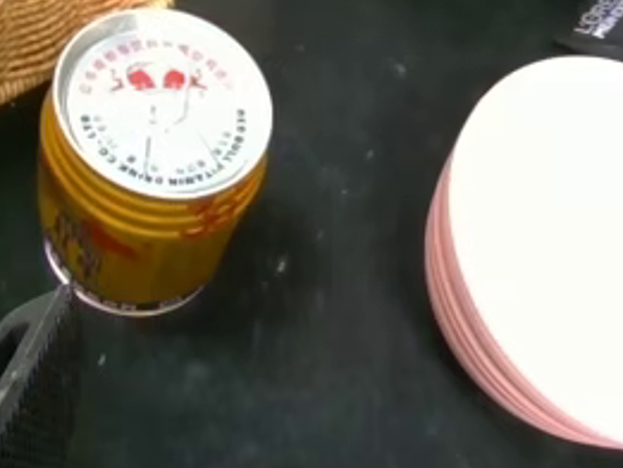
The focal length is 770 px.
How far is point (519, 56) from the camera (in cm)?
37.1
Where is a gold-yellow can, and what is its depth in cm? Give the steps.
Pixel: (161, 111)
Edge pixels: (42, 157), (263, 167)
Span in pixels = √((263 - 42)² + (167 - 157)²) = 221 px
Real span ≈ 6.1 cm
Distance from the camera = focal length × real span / span in pixels = 770 × 6.1 / 221 = 21.3 cm
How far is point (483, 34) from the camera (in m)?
0.369
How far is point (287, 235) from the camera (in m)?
0.306
